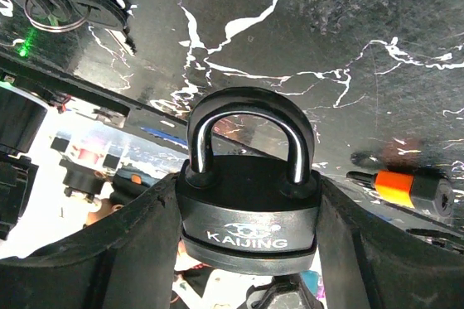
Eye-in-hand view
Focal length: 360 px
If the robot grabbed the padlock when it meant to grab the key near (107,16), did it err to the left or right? right
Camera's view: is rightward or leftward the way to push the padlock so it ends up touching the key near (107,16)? leftward
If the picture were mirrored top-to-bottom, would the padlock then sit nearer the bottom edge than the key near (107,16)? no
